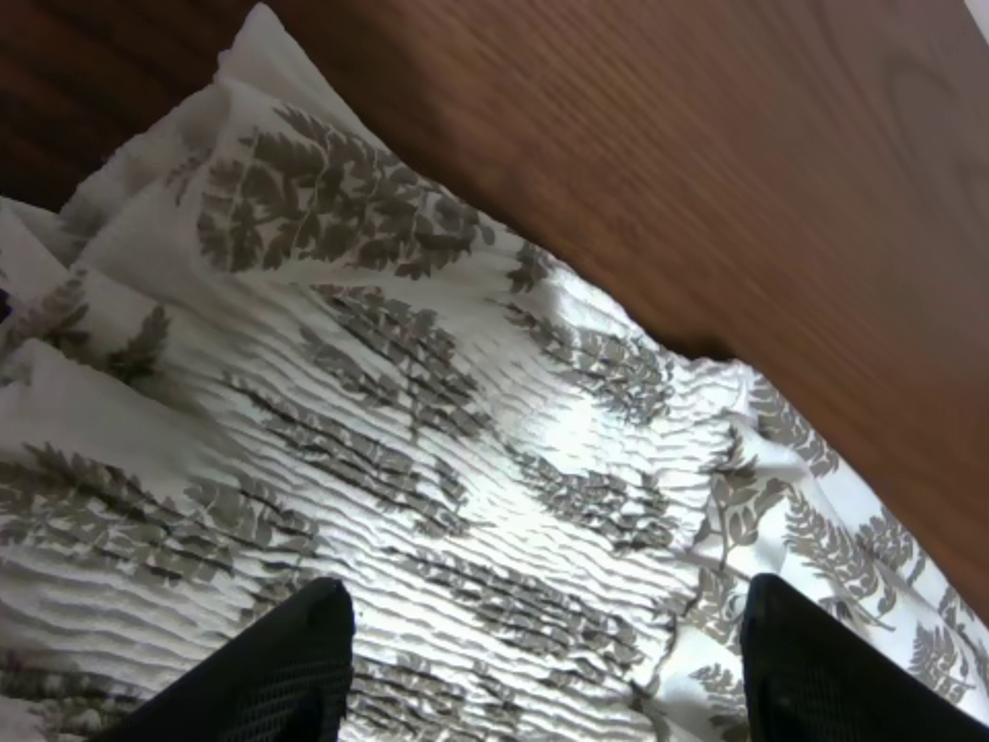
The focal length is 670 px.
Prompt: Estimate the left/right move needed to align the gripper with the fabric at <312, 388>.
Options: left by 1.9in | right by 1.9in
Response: left by 1.9in

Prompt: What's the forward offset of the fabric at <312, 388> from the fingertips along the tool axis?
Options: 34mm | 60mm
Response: 60mm

